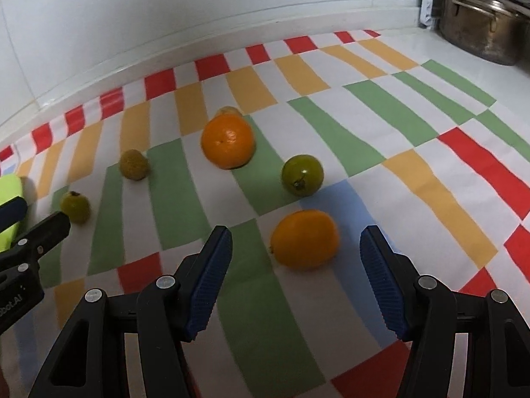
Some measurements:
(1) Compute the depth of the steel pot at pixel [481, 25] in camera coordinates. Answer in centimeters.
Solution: The depth is 33.3 cm.
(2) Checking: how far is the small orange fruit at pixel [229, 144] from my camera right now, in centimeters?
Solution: 18.2 cm from the camera.
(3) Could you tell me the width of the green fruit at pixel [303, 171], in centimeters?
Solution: My estimate is 2.7 cm.
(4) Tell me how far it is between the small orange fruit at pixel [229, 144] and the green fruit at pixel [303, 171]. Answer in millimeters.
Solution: About 57 mm.
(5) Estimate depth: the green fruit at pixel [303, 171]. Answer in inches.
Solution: It's 6.6 in away.
